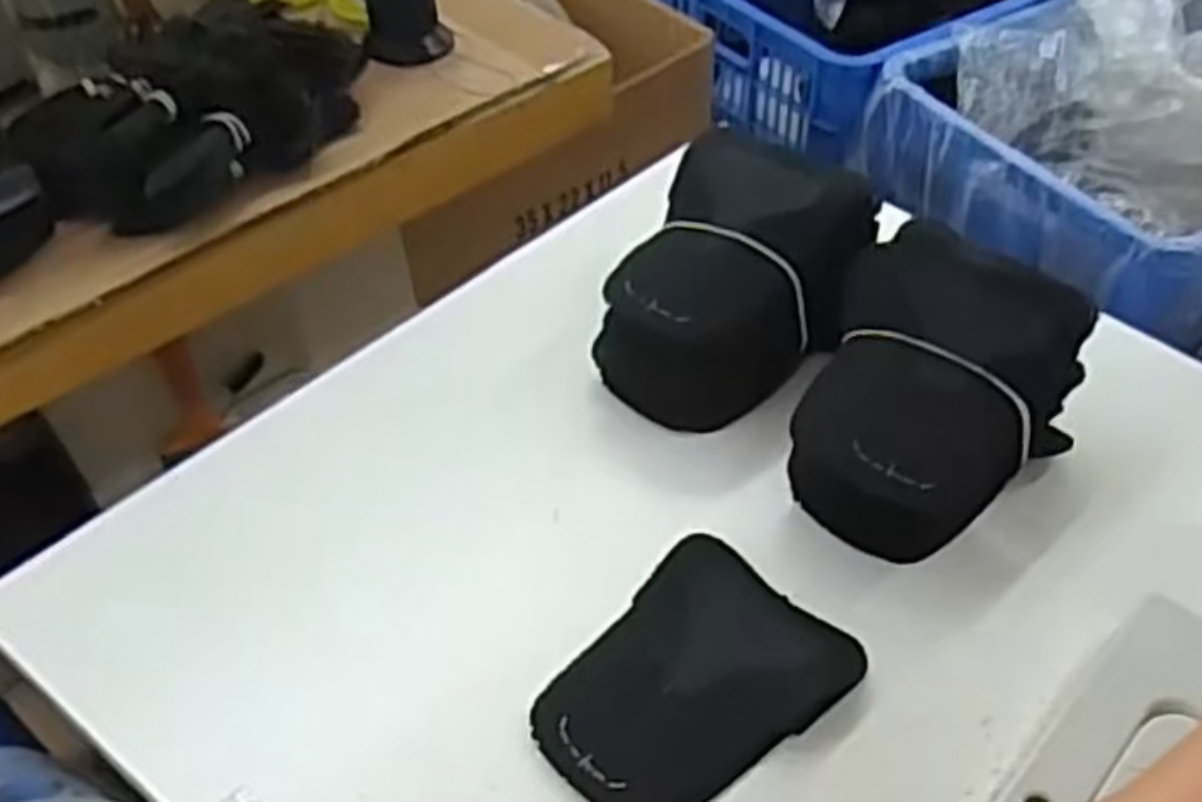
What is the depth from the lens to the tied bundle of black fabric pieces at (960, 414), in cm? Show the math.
Opposite edges: (999, 255), (876, 558)
Real size parallel to the image plane ≈ 16.4 cm
Apparent size = √((999 - 876)² + (558 - 255)²) = 327 px
Focal length ≈ 1100 px
Distance from the camera = focal length × real size / apparent size = 1100 × 16.4 / 327 = 55.2 cm
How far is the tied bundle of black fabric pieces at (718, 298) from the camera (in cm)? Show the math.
Opposite edges: (785, 149), (669, 430)
Real size parallel to the image plane ≈ 16.3 cm
Apparent size = √((785 - 669)² + (430 - 149)²) = 304 px
Distance from the camera = focal length × real size / apparent size = 1100 × 16.3 / 304 = 59.0 cm
